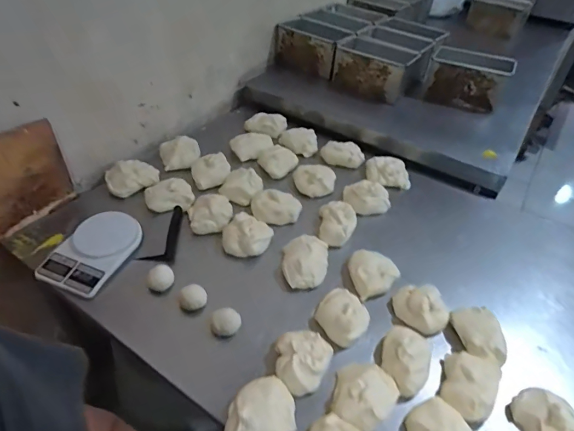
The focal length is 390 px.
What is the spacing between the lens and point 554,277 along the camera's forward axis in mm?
910

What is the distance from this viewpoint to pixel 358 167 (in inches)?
47.22

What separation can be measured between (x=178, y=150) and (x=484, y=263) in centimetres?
86.4

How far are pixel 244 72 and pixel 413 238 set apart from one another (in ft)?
2.684

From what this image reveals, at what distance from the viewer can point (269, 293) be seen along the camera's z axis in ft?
2.884

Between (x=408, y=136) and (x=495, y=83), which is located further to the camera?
(x=408, y=136)

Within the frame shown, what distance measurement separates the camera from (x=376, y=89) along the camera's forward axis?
1357 millimetres

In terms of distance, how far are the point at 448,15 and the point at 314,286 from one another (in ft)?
6.344

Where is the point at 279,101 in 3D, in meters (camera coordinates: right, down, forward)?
(-0.027, -0.411, 1.428)

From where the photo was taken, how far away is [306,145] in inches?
48.99

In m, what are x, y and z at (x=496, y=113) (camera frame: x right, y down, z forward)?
(0.727, -0.352, 1.370)

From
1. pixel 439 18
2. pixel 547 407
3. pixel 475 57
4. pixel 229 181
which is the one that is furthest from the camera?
pixel 439 18

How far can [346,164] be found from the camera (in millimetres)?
1190

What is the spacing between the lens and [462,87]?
1352mm

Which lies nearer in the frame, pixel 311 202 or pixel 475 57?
pixel 311 202

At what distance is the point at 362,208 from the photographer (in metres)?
1.038

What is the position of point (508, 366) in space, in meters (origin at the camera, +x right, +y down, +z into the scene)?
(0.416, 0.284, 0.742)

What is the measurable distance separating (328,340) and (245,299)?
0.227 meters

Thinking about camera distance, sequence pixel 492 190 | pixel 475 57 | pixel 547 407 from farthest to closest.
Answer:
pixel 475 57, pixel 492 190, pixel 547 407

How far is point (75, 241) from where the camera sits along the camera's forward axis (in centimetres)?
92.2

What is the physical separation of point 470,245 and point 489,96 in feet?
2.100

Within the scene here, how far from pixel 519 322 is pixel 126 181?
39.54 inches

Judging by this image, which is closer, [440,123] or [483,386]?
[483,386]
